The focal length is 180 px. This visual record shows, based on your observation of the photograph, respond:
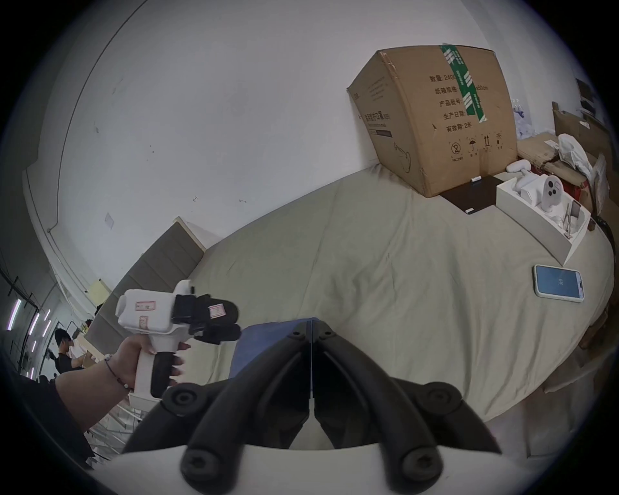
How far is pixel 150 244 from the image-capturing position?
1.45m

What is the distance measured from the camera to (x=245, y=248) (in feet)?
3.09

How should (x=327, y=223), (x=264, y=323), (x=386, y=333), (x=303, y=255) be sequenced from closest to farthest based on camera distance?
(x=386, y=333) < (x=264, y=323) < (x=303, y=255) < (x=327, y=223)

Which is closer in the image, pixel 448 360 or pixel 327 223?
pixel 448 360

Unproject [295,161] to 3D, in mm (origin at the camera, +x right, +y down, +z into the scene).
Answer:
(-89, -532, 1052)

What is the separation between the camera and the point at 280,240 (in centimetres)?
79.4

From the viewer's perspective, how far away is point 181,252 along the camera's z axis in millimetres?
1186

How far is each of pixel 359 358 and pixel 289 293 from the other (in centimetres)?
44.8

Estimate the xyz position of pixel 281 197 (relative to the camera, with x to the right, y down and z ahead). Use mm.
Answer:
(-187, -337, 1191)

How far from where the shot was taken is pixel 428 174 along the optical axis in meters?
0.48

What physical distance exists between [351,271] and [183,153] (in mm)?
1341

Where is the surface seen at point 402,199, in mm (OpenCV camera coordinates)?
(333, -173, 589)

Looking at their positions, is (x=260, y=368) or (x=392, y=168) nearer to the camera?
(x=260, y=368)

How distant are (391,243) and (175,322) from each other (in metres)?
0.50

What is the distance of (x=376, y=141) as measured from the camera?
0.85 meters

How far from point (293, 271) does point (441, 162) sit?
0.60 metres

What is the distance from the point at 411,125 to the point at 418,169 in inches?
6.27

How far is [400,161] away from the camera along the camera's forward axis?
2.107 feet

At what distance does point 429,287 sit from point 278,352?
0.35 m

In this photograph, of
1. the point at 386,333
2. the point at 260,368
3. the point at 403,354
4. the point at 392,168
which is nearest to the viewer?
the point at 260,368

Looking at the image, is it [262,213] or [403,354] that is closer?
[403,354]

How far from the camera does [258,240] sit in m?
0.92

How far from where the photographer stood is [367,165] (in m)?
1.04
